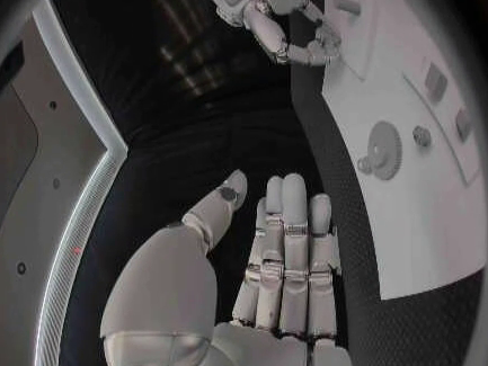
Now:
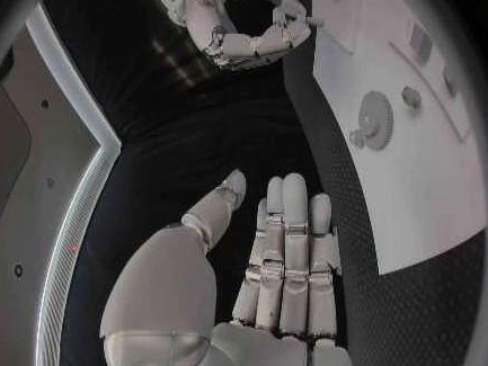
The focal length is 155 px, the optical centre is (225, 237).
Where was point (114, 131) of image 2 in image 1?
[121, 136]
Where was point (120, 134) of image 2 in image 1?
[126, 139]
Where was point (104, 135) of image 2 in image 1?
[111, 139]
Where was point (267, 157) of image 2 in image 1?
[273, 170]
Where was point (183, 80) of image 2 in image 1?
[190, 89]
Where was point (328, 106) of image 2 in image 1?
[336, 127]
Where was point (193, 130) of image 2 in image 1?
[199, 139]
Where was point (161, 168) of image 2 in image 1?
[167, 175]
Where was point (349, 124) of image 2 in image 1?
[358, 149]
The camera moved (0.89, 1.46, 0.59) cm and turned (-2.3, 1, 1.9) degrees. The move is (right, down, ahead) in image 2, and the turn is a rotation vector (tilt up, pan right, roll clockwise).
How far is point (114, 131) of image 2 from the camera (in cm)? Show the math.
Same point in image 1: (121, 136)
Lens distortion: too large to triangulate
Depth by eye ≈ 138.2 cm
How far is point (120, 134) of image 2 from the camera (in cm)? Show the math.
Same point in image 1: (126, 139)
Lens distortion: too large to triangulate
Depth by eye ≈ 145.1 cm
